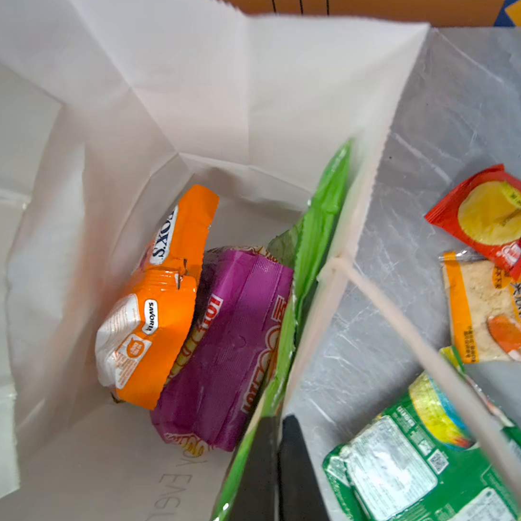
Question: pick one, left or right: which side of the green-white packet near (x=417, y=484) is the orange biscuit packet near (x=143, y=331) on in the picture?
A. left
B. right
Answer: A

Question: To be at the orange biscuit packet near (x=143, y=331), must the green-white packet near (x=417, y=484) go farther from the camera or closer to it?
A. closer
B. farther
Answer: A

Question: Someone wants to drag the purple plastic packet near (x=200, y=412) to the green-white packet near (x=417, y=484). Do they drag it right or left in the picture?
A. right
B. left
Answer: A

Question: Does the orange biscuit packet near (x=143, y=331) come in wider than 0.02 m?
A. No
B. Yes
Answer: B

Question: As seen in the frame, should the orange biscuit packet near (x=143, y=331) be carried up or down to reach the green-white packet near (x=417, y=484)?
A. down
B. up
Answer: A

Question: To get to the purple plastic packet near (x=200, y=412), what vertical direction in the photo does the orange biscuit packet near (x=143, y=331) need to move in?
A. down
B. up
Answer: A

